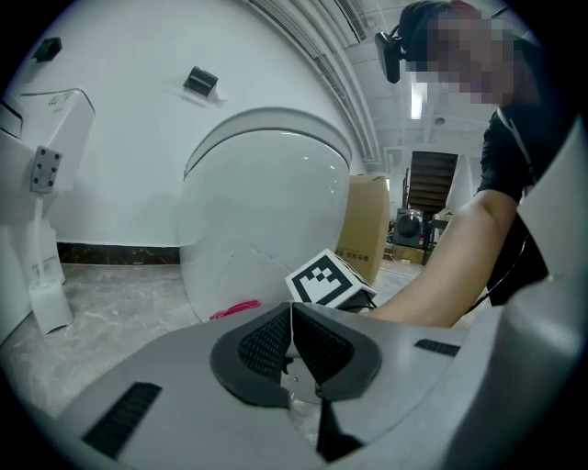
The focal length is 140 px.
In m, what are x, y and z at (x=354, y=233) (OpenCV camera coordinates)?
(0.338, -0.006, 0.707)

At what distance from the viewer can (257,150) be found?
0.603 ft

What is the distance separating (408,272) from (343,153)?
170.8 centimetres

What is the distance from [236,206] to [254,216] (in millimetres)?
35

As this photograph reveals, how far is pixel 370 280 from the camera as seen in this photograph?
0.66 m

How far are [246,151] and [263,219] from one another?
0.361 ft

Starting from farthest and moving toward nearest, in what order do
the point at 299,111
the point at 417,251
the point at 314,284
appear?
1. the point at 417,251
2. the point at 299,111
3. the point at 314,284

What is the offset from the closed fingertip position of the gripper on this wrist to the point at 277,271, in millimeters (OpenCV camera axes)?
(-29, 4, 104)

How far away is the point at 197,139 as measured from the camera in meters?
0.59

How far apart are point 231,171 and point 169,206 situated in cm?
64.0

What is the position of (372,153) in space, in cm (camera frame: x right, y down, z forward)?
(203.2, -203.1, 288.8)

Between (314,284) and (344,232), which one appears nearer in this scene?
(314,284)

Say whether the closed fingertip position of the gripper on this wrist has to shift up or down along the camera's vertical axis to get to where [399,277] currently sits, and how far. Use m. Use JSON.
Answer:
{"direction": "down", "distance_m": 0.329}

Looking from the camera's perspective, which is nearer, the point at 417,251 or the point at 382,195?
the point at 382,195

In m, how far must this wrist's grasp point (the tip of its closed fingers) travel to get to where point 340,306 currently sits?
0.04

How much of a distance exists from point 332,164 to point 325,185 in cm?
3.9

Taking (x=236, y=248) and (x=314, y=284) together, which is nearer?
(x=314, y=284)

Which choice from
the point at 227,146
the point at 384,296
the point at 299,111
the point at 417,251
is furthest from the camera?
the point at 417,251

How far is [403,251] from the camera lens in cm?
239.8

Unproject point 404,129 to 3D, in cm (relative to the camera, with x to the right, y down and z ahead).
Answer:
(236.6, -219.4, 198.7)

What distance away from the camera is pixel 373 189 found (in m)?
0.66

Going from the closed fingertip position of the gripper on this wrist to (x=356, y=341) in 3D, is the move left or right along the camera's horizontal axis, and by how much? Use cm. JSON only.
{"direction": "right", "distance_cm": 2.1}

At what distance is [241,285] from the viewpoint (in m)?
0.22

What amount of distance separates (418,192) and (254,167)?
4.88 meters

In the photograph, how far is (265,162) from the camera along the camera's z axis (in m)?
0.18

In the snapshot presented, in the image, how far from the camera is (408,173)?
3.16 m

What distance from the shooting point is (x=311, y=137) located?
18.7 cm
